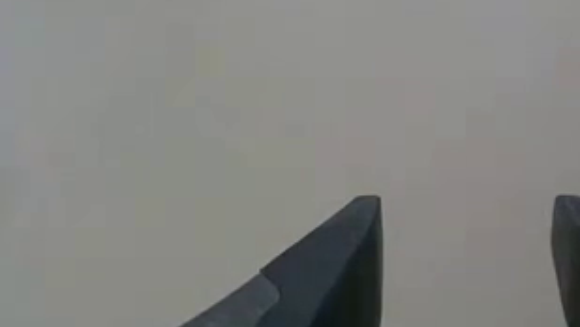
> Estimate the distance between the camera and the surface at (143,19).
About 33.0 centimetres.
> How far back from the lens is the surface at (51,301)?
About 23.8 centimetres.
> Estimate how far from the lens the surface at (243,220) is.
About 23.6 centimetres.
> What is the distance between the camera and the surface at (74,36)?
About 33.4 centimetres.
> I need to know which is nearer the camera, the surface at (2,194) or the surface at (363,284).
The surface at (363,284).
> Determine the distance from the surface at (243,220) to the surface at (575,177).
About 12.4 centimetres.
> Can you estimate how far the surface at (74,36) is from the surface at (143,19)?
About 3.6 centimetres.
